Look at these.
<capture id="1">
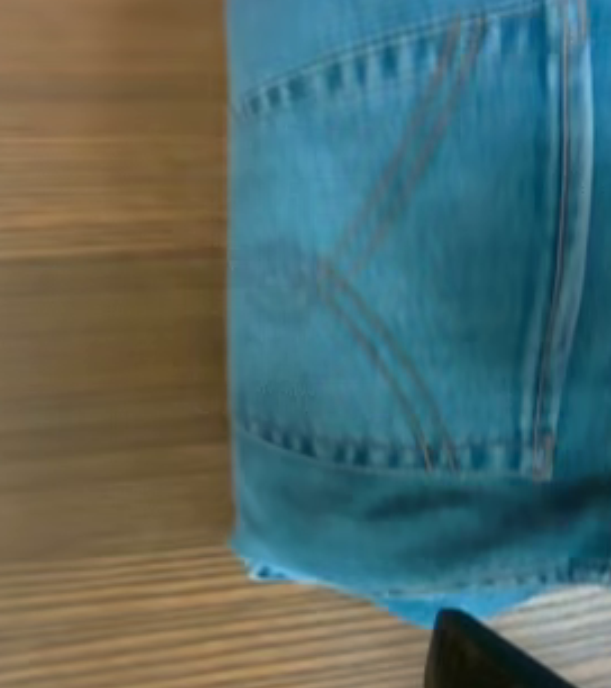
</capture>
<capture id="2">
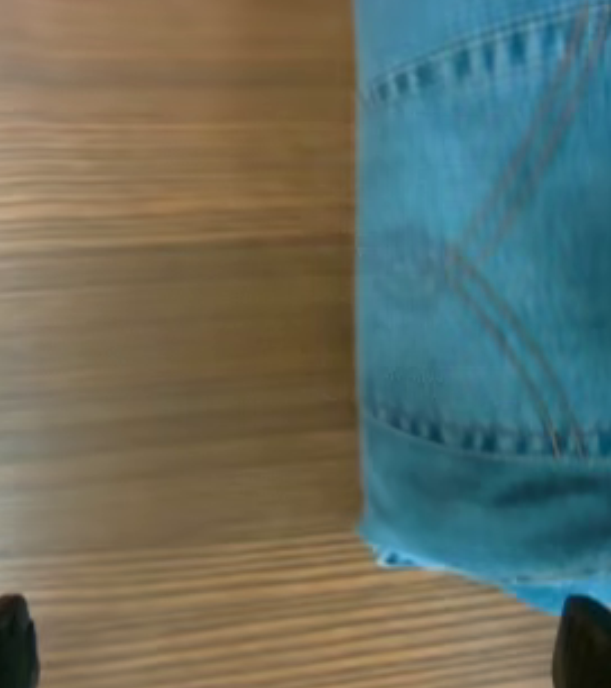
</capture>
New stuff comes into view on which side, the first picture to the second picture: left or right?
left
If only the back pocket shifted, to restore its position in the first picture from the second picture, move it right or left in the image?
left
